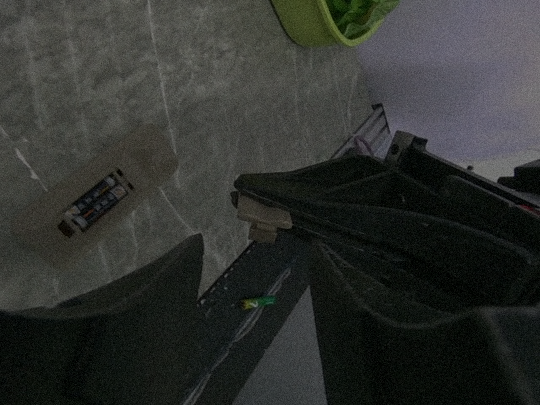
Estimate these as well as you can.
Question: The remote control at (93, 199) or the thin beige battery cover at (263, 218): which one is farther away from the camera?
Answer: remote control

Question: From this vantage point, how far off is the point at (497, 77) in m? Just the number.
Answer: 0.579

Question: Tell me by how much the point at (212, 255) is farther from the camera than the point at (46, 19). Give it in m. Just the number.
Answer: 0.108

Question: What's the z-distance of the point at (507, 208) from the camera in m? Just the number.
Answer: 0.127

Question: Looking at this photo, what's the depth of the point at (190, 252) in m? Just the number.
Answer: 0.123

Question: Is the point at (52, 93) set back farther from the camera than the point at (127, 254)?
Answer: Nope

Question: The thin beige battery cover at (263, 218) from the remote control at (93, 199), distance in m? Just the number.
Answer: 0.152

